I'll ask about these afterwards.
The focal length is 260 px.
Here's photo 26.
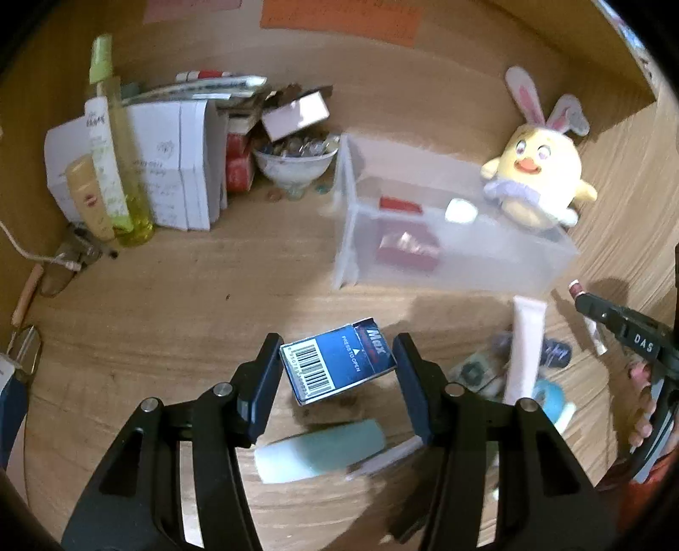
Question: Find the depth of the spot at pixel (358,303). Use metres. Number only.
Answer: 0.206

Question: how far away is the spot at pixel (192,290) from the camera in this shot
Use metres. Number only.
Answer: 0.190

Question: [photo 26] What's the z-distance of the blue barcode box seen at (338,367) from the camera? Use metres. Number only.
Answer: 0.106

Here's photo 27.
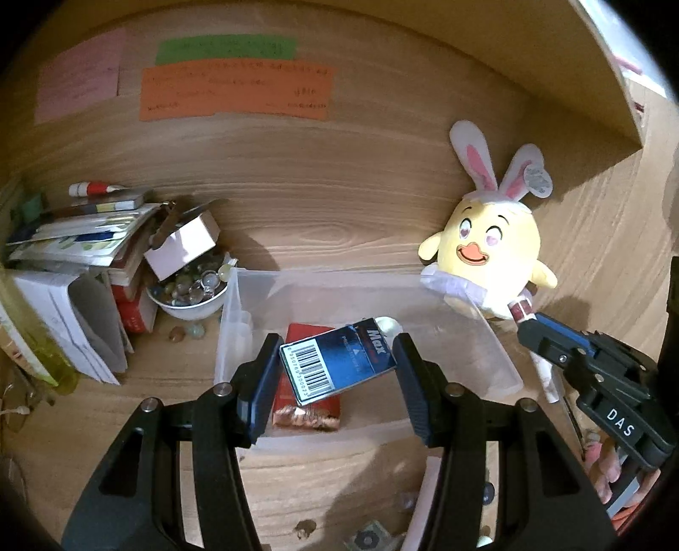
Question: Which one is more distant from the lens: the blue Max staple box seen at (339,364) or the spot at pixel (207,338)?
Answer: spot at pixel (207,338)

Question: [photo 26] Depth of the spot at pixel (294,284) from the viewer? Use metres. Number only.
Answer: 0.211

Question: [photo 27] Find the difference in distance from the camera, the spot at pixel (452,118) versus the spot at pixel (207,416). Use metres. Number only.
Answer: 0.221

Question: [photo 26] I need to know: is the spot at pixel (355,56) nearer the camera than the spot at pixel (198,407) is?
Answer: No

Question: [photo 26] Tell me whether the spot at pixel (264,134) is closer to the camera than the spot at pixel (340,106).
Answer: Yes

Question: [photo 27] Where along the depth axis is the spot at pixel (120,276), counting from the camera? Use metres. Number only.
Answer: 0.175

